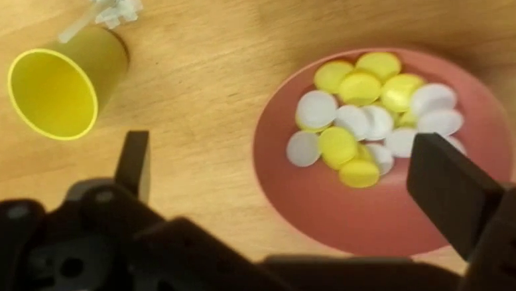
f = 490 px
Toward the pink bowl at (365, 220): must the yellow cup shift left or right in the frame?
right
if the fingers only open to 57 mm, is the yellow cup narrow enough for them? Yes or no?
no
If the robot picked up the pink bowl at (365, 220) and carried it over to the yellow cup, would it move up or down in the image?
up
